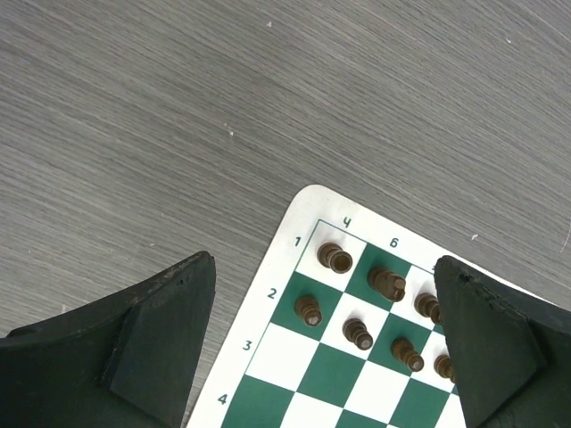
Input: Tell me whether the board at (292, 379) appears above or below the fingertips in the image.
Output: The board at (292, 379) appears below the fingertips in the image.
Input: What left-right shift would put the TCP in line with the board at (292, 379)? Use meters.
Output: The left/right displacement of the board at (292, 379) relative to the tool tip is 0.023 m to the left.
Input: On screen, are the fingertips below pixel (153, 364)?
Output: No.
